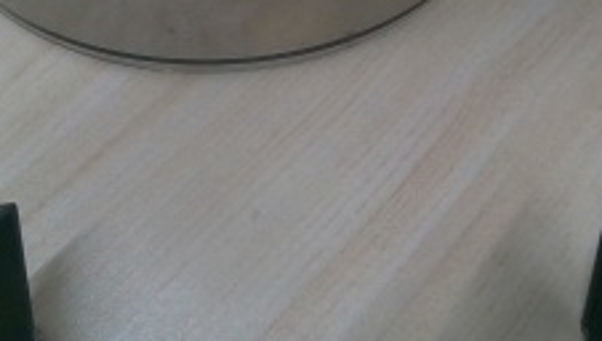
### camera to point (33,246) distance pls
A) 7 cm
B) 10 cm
B)

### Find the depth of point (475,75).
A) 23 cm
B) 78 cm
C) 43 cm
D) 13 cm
D)

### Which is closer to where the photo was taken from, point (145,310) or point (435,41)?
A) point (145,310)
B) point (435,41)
A)

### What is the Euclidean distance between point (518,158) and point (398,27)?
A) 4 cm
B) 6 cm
A)

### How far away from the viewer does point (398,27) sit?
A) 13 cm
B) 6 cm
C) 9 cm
A)

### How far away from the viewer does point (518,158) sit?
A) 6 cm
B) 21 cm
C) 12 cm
C)

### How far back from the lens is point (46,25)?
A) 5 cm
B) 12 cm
B)

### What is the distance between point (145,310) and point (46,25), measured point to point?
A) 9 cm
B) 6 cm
B)

